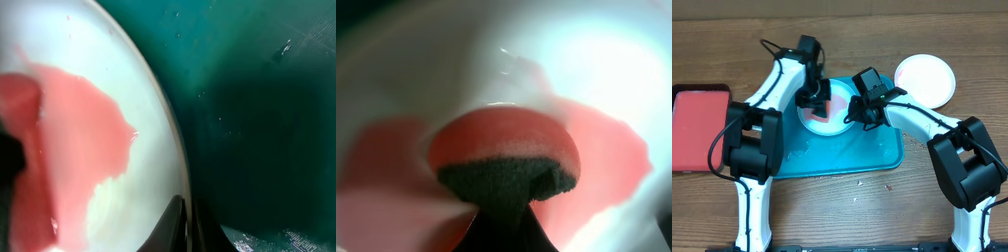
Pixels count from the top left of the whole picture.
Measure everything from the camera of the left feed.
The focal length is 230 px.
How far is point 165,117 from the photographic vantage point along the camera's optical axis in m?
0.092

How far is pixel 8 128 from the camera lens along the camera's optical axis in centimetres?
11.4

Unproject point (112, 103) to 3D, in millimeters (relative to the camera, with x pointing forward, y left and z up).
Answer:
(102, 24, 10)

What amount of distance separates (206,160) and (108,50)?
0.202ft

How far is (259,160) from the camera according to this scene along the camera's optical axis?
0.082 m

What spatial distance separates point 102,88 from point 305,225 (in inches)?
3.83

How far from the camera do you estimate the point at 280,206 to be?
0.081 meters

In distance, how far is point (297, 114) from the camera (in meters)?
0.074

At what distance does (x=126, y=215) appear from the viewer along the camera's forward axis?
10.6 cm

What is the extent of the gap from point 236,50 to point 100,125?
0.219 ft

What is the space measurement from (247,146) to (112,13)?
0.079 m

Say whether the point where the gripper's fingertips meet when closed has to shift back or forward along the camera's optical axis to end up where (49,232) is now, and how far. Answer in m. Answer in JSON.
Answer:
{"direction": "forward", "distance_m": 0.030}

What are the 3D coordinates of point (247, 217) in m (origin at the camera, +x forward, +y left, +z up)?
(0.086, -0.031, -0.036)

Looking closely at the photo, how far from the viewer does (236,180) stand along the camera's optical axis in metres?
0.086

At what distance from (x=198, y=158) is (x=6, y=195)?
0.091 m

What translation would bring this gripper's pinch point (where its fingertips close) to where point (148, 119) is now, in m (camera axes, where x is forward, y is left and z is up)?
(0.000, 0.016, 0.037)

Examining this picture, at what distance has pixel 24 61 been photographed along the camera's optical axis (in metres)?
0.122

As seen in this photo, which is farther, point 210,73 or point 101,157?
point 101,157

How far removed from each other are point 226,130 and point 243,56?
0.090ft

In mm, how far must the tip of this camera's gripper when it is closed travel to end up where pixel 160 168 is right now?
20

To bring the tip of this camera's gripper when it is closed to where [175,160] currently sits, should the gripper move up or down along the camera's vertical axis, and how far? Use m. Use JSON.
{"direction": "up", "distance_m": 0.020}

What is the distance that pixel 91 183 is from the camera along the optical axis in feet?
0.370

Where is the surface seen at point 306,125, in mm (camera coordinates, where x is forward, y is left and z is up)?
(73, -47, 0)

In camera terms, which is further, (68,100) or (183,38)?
(68,100)
